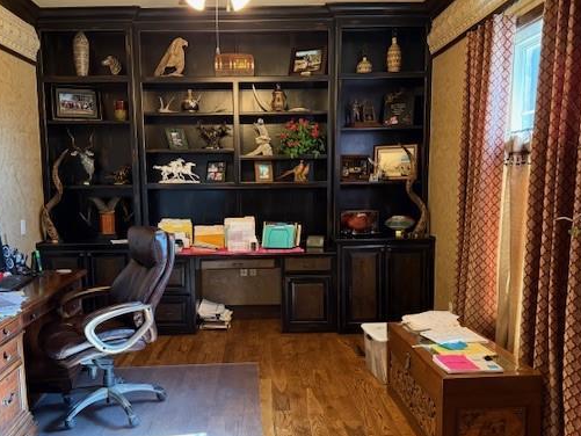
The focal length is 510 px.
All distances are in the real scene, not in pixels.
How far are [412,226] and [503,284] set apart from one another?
1542 mm

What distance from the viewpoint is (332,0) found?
4.23 metres

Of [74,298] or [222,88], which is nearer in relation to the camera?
[74,298]

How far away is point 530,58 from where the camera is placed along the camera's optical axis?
3.10 m

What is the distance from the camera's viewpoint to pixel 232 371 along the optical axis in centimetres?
353

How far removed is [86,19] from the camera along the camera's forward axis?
13.9 feet

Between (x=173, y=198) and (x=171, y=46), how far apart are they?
1.33 meters

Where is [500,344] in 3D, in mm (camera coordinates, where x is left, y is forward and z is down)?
(-1220, 3028, 743)

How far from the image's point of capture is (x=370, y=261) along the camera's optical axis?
4.35m

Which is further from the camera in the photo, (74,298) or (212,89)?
(212,89)

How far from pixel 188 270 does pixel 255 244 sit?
0.62 metres

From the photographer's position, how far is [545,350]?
2.42m

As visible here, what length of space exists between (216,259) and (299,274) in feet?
2.38

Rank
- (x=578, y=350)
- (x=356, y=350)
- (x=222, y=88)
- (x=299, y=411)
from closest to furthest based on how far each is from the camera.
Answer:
(x=578, y=350) → (x=299, y=411) → (x=356, y=350) → (x=222, y=88)

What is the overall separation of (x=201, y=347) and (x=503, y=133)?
2670 mm

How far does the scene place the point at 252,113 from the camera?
4.48m

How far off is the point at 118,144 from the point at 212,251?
4.43 feet

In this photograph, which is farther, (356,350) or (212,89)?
(212,89)

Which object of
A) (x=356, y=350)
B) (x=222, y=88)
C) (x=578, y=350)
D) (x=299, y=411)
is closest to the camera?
(x=578, y=350)

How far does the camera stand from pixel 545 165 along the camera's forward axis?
247 centimetres

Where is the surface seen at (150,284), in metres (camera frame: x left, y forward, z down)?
(0.80, 2.86, 0.38)

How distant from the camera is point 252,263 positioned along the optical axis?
176 inches

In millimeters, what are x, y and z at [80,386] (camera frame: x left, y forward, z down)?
(1374, 3235, 1104)
